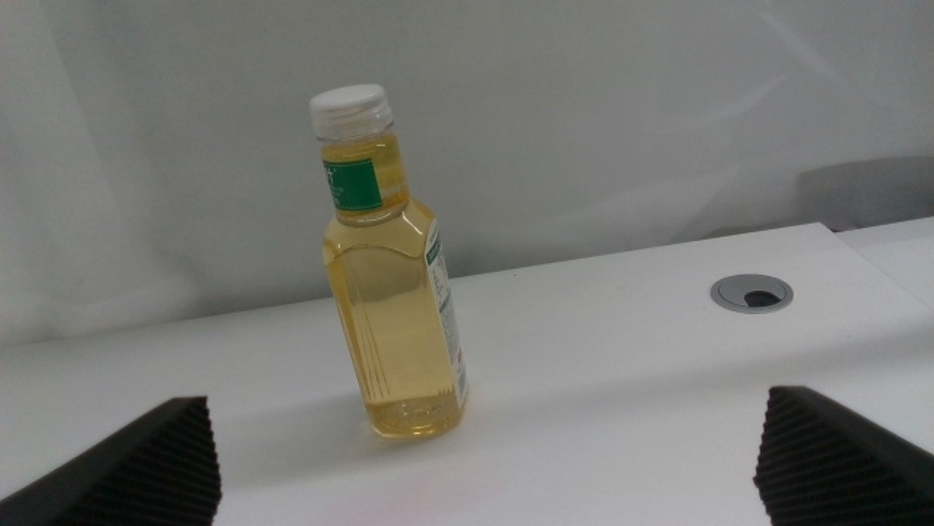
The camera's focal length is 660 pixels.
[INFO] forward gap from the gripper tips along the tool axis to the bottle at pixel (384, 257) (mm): 213
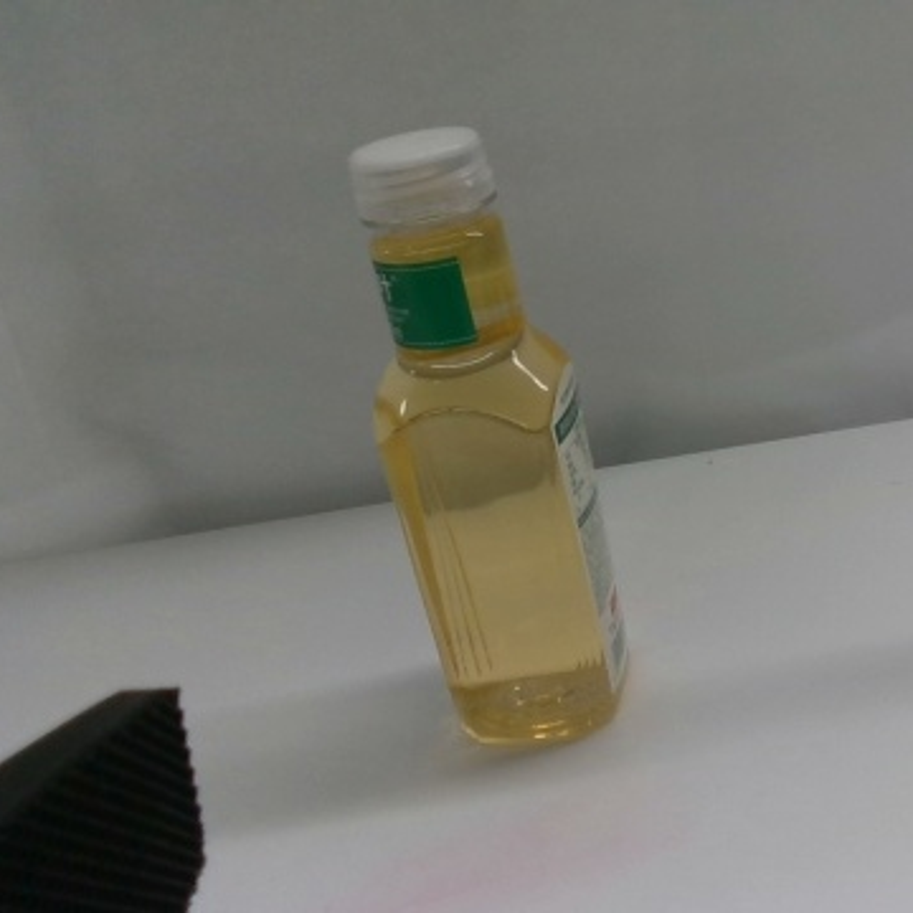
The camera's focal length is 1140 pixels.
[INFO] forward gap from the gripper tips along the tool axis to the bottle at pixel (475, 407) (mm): 213
